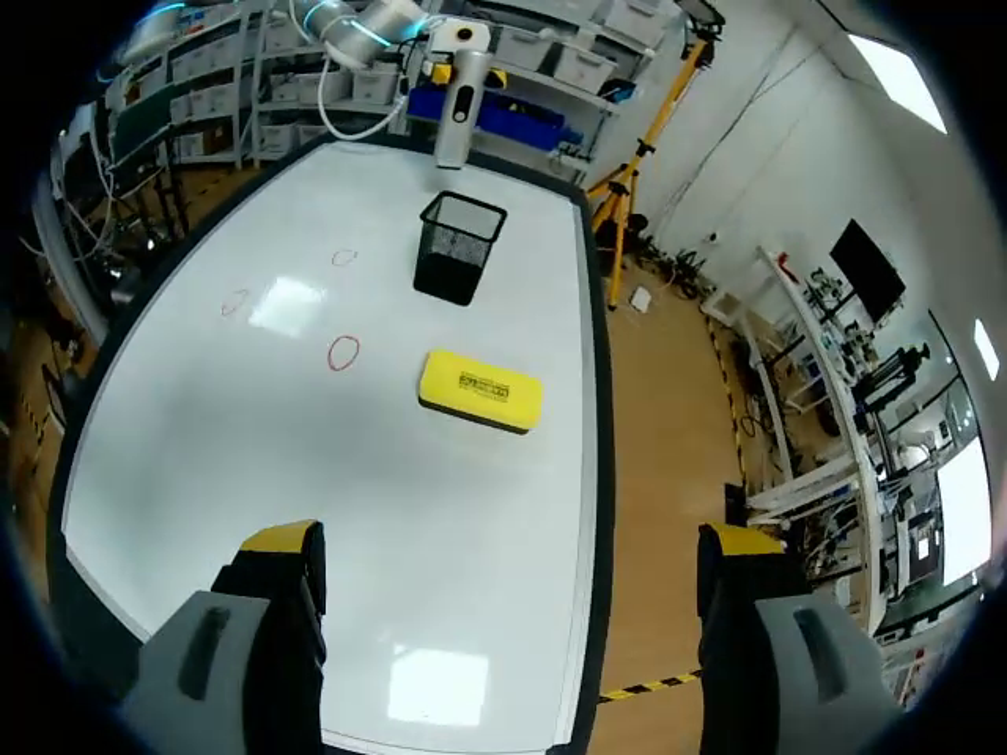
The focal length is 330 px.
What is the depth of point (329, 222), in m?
0.379
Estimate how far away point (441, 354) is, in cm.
29.6
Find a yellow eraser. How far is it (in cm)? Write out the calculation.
Position in the image: (460, 386)
Opposite edges: (423, 375), (539, 409)
Apparent span = sqrt((539 - 423)^2 + (409 - 375)^2) = 121 px
Real span: about 10.8 cm
Distance from the camera = focal length * real span / apparent span = 330 * 10.8 / 121 = 29.5 cm
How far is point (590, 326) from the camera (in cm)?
42.6
